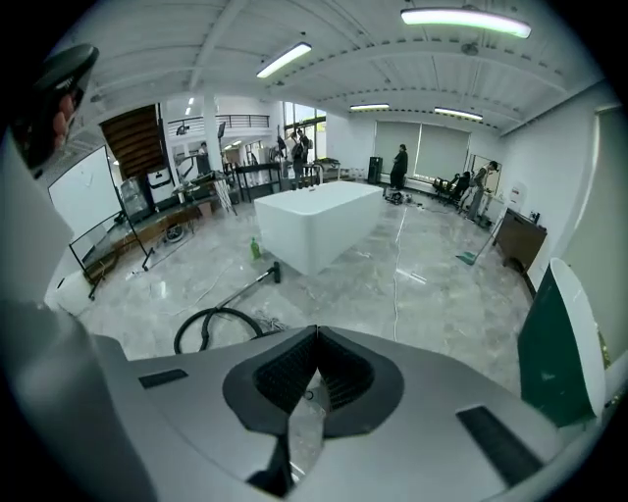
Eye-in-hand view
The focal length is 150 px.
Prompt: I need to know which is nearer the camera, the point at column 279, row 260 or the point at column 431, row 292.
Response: point at column 431, row 292

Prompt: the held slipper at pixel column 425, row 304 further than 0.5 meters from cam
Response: not in view

